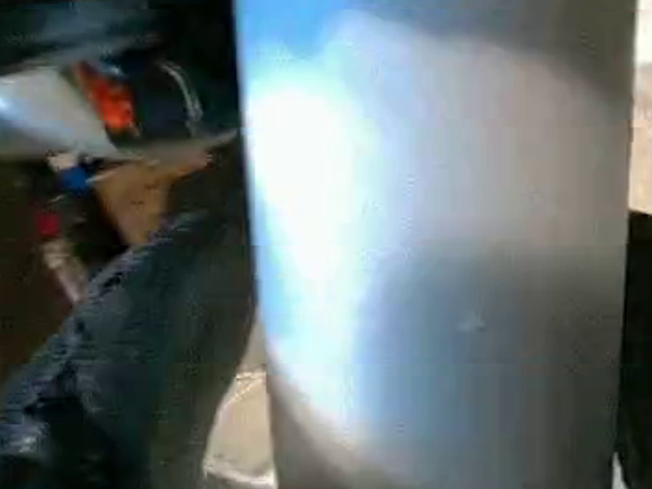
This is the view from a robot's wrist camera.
So how far away from us is the leg at [436, 299] in this picture in meters? Digits only.
Answer:
0.070
Distance of pixel [455, 405] from the lens in meters? Digits only.
Answer:
0.073
0.046 meters — is pixel [392, 146] closer than that to the camera? Write 1 for yes and 0 for no.
Answer:
0
